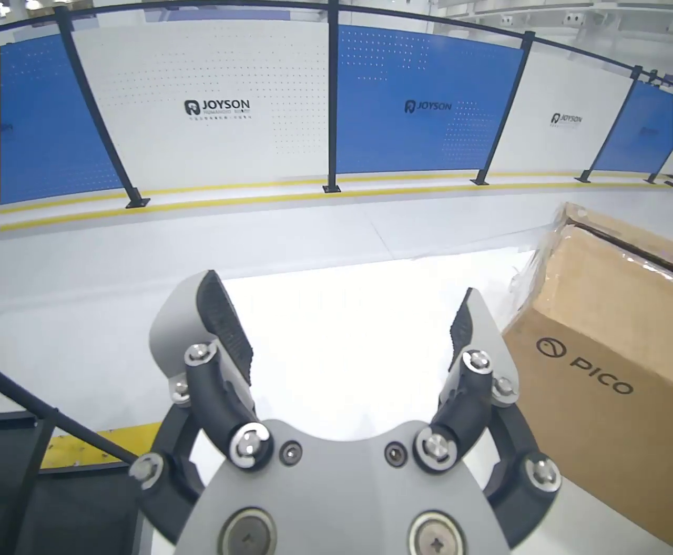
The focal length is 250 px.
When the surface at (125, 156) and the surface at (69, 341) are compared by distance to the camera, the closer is the surface at (69, 341).
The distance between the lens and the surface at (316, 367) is 30.8 cm.
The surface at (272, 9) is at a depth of 131.2 cm.
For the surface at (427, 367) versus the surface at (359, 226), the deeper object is the surface at (359, 226).
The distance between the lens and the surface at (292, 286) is 40.4 cm.
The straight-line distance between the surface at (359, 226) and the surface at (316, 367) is 149.2 cm.
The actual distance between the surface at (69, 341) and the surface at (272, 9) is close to 195.9 cm.
